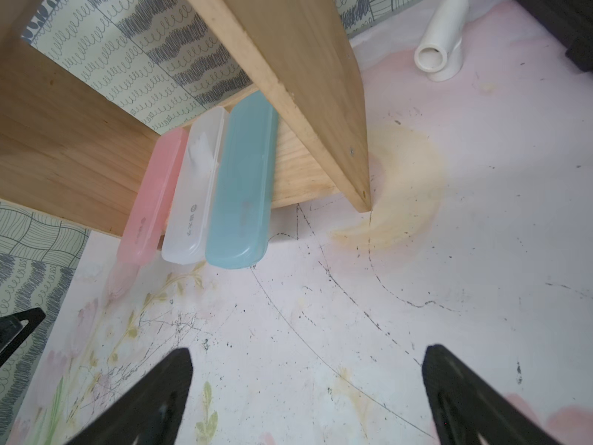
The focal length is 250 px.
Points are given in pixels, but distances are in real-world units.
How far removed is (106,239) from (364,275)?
2.115ft

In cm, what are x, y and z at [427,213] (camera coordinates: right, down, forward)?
(13.0, -0.9, 24.2)

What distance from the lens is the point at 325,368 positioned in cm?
24.4

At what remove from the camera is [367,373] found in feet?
0.732

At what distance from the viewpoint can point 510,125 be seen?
22.8 cm

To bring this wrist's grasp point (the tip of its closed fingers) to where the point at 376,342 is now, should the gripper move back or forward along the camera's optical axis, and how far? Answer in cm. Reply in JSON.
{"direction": "forward", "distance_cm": 13.1}

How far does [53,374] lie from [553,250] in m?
0.808

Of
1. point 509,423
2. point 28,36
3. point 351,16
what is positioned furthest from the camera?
point 28,36

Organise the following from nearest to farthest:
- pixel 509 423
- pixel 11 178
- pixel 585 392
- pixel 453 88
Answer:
pixel 509 423 → pixel 585 392 → pixel 453 88 → pixel 11 178

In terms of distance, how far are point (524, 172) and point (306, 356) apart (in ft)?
0.847

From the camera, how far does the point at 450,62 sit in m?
0.262

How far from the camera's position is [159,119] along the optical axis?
66.9 centimetres

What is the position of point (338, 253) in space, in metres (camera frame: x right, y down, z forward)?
(0.048, 0.032, 0.280)

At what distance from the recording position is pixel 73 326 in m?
0.551

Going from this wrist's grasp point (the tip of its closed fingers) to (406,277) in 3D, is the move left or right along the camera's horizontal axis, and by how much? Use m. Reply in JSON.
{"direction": "right", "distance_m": 0.101}

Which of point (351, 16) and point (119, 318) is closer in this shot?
point (351, 16)

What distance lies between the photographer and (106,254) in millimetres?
594

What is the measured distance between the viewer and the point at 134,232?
378 mm

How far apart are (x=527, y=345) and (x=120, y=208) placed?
52.6cm

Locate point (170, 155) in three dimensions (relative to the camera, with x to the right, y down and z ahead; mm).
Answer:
(-213, -106, 429)

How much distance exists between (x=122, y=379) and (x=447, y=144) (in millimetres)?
544

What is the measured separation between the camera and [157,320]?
404mm

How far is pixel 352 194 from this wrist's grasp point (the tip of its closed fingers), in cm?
17.4

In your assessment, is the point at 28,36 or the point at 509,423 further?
the point at 28,36

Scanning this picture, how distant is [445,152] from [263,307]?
262 millimetres

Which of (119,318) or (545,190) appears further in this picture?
(119,318)

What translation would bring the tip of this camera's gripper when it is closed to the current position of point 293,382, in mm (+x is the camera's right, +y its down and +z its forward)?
(-6, 102, 160)
